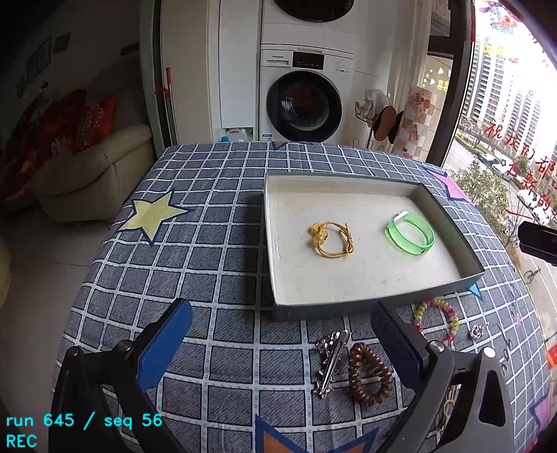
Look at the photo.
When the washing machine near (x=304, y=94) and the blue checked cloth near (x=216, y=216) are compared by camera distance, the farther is the washing machine.
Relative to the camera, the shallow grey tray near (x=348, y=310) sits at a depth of 19 cm.
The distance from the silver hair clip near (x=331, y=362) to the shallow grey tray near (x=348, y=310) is 5 cm.
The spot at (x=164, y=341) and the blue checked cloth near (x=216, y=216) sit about 23 cm from each other.
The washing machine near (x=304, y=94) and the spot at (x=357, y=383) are 136 cm apart.
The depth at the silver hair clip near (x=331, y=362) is 16 cm.
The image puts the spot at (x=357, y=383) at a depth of 14 cm.
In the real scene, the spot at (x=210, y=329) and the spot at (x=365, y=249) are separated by 20 cm, point to point.
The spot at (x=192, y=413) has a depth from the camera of 12 cm.
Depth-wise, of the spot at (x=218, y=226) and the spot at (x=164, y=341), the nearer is the spot at (x=164, y=341).
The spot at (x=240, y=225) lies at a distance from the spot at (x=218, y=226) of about 3 cm.
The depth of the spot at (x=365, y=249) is 25 cm.
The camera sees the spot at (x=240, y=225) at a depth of 28 cm.
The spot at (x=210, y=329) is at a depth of 18 cm.
